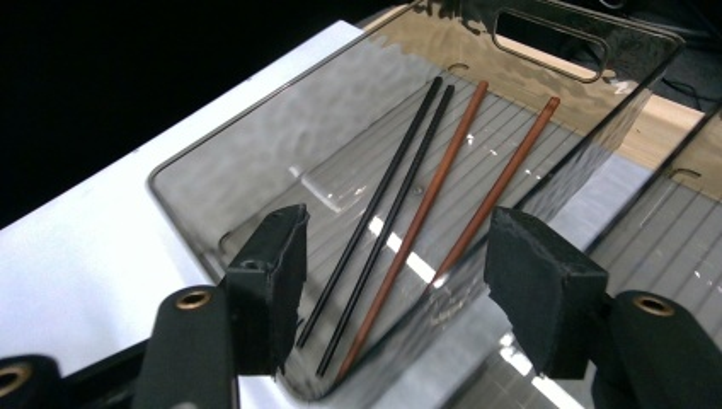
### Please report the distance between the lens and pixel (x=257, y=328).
Roughly 0.07 m

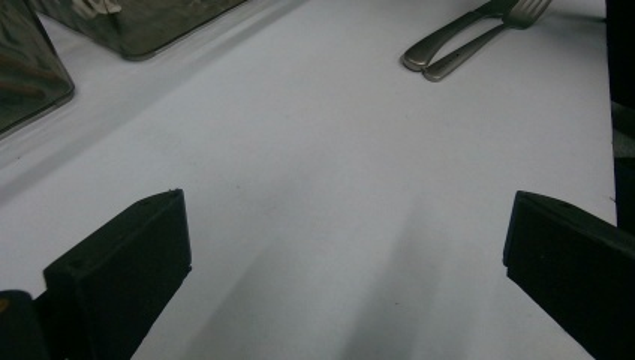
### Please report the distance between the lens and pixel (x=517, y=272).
Roughly 0.08 m

